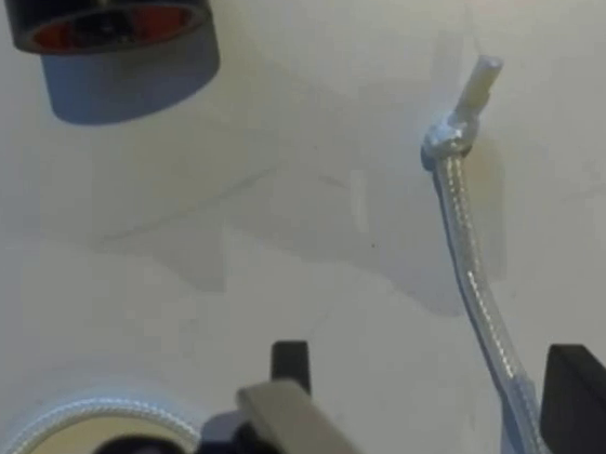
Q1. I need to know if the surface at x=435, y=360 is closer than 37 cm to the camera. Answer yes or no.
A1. yes

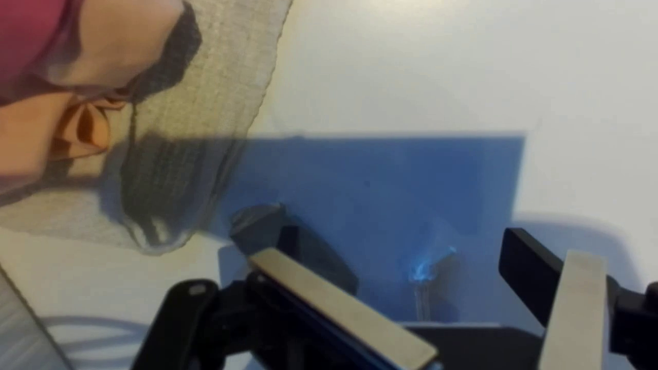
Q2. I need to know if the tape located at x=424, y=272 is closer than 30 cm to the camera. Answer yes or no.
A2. yes

